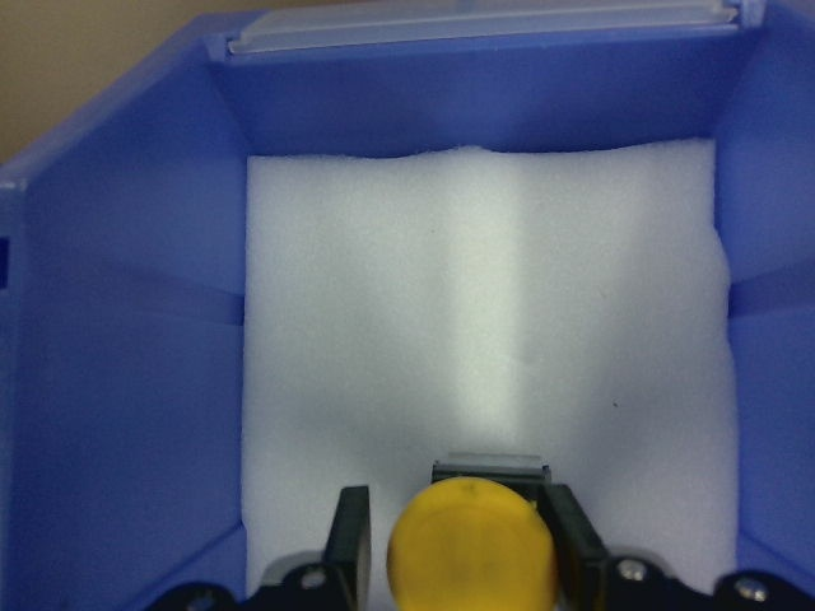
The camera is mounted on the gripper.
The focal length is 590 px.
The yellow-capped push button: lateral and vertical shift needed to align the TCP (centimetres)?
right 0.4; down 0.2
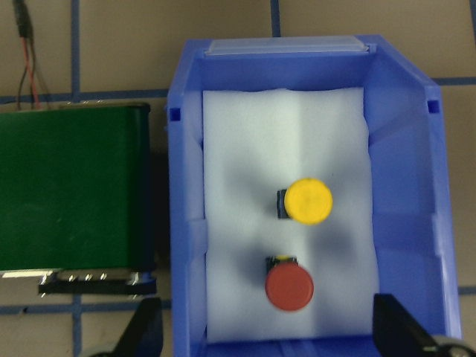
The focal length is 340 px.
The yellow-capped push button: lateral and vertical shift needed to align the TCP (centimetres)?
right 4.2; up 3.3
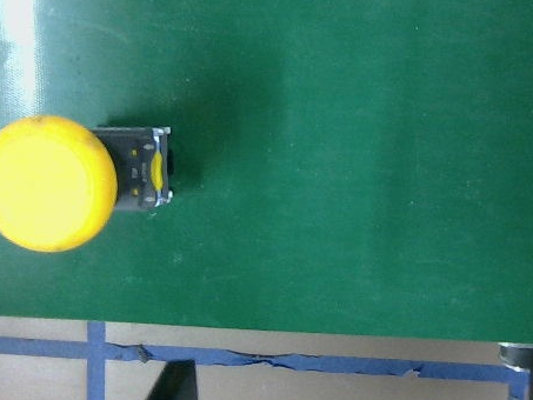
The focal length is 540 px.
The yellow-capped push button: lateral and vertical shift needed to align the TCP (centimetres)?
left 9.0; up 5.8
